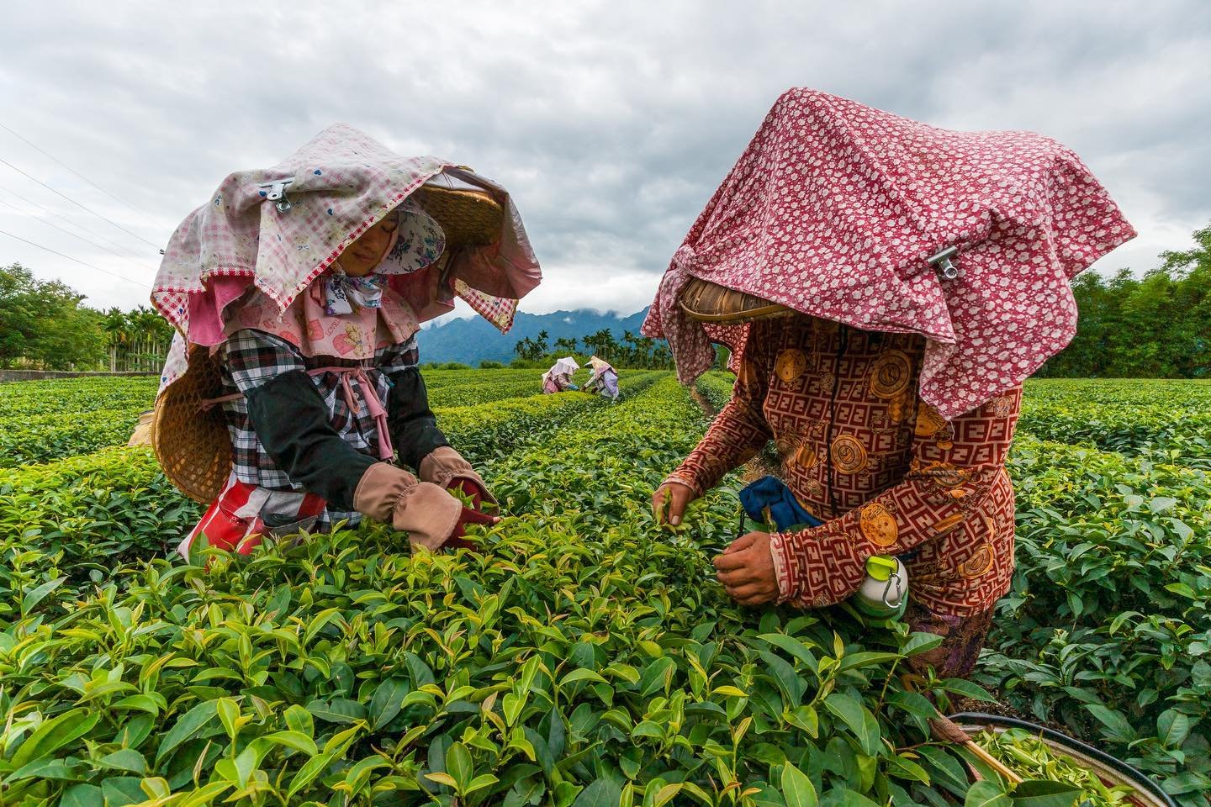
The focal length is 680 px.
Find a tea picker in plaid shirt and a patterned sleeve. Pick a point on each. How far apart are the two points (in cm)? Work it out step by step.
Tea picker in plaid shirt: at (327, 343), depth ≈ 131.0 cm
Patterned sleeve: at (911, 508), depth ≈ 102.5 cm
Gap in the image plane ≈ 103.3 cm
Depth gap = 131.0 - 102.5 = 28.5 cm
Total distance = √(gap in the image plane² + depth gap²) = √(103.3² + 28.5²) = 107.2 cm
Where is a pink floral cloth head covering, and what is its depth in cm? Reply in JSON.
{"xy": [882, 234], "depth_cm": 88.3}
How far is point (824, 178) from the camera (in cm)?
95.2
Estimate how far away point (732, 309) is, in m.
0.973
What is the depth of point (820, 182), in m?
0.954
